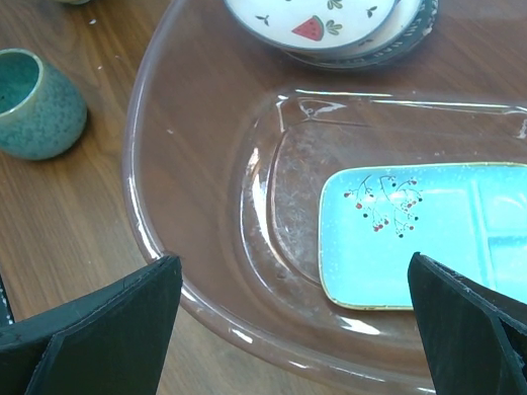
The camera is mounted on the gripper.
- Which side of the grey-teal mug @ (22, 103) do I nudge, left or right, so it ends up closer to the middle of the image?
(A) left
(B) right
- A
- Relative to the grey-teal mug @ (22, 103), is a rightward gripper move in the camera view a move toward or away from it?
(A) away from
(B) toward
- A
